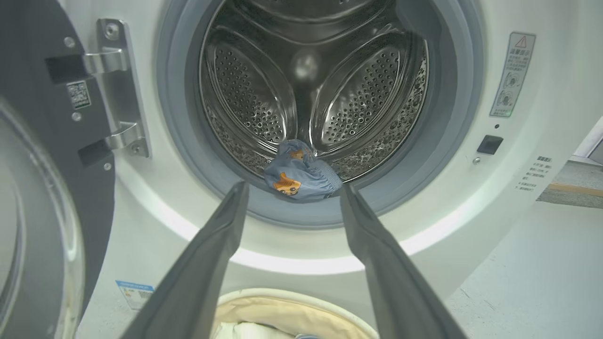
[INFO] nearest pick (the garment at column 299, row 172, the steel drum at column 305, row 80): the garment
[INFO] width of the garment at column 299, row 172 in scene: 0.11 m
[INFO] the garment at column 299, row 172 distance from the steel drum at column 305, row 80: 0.31 m
